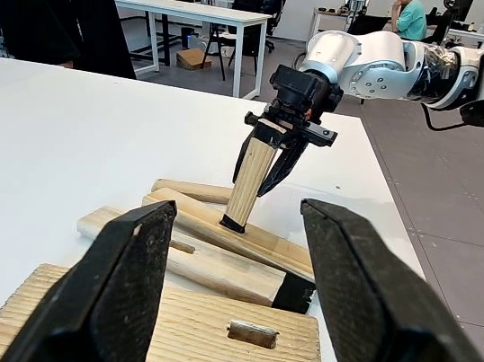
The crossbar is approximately 25 millimeters in width.
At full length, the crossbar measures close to 87 millimeters.
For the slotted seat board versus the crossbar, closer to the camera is the slotted seat board.
